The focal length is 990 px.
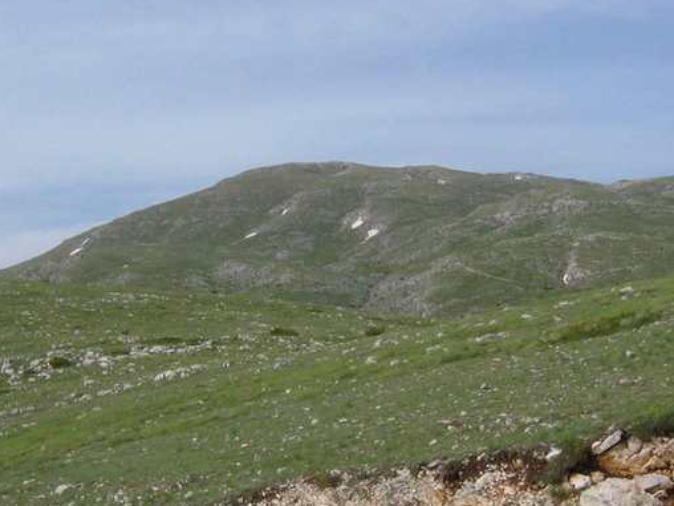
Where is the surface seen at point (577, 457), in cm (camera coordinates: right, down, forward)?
(478, 408, 1980)

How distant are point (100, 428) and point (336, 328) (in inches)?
1568

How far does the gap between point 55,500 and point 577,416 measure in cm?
1515

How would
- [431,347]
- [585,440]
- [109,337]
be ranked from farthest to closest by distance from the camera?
[109,337] > [431,347] > [585,440]

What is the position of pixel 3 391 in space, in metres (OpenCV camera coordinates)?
(-19.94, 8.25, 57.97)

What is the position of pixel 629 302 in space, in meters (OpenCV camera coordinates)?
(11.56, 1.97, 39.64)

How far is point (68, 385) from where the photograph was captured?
55.9 metres

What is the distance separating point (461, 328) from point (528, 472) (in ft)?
79.5

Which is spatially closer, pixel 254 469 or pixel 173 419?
pixel 254 469

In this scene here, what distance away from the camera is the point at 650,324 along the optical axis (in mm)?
33133

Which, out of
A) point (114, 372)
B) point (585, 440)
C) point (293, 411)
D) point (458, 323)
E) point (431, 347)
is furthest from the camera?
point (114, 372)

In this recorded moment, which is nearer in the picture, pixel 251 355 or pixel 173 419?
pixel 173 419

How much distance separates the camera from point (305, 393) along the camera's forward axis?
36545 mm

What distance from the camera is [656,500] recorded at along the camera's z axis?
18.0 metres

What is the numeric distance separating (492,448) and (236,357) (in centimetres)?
3817

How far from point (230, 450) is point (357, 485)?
7543 millimetres

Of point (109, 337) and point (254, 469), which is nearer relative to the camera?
point (254, 469)

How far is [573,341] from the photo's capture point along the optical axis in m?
34.1

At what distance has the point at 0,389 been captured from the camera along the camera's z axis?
58.5m

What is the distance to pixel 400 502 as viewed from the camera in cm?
2068

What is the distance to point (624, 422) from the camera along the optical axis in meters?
20.5

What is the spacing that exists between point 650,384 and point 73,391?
37.4 metres

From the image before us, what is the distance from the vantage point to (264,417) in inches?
1308
